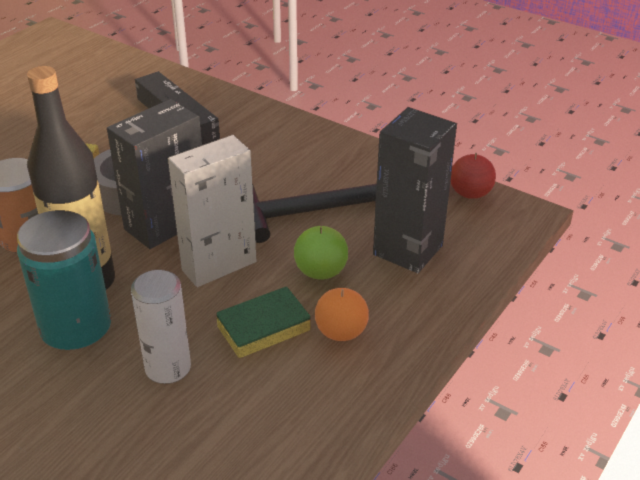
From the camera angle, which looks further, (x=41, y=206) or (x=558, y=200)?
(x=558, y=200)

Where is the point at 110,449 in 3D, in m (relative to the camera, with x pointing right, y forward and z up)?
(-0.224, 0.962, -0.224)

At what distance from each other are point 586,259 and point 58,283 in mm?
1836

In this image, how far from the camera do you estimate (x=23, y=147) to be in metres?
1.410

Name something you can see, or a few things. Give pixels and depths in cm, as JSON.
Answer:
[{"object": "sponge", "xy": [263, 321], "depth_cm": 107.8}, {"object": "jar", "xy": [64, 279], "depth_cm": 99.9}]

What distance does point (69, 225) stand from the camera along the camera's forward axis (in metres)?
1.013

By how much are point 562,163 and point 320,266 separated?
6.336ft

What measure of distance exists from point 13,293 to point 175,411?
0.986 ft

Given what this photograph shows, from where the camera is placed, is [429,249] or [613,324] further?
[613,324]

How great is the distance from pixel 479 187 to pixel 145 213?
46.6 cm

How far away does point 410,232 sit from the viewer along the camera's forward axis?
1149 mm

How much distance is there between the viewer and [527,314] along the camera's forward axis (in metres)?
2.344

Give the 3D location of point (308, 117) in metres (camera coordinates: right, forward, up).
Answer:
(-0.019, 1.482, 0.202)

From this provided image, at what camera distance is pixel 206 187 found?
3.534ft

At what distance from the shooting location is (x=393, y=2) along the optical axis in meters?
3.803

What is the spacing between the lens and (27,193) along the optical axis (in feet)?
3.792

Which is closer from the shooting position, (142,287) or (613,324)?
(142,287)

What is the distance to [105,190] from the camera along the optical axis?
4.116 feet
